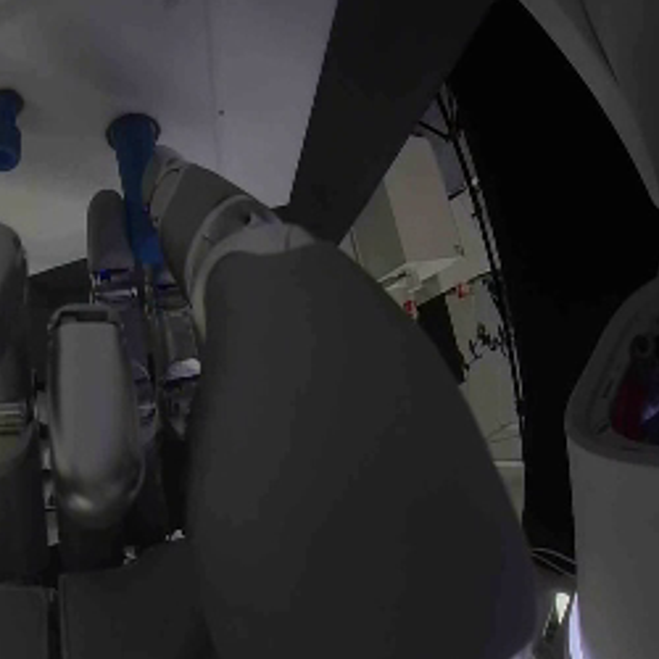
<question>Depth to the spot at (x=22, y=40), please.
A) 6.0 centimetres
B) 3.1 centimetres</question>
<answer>A</answer>
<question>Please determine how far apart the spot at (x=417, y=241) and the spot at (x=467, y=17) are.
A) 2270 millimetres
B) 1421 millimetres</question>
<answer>B</answer>
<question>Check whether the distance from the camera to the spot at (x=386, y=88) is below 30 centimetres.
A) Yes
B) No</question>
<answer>A</answer>
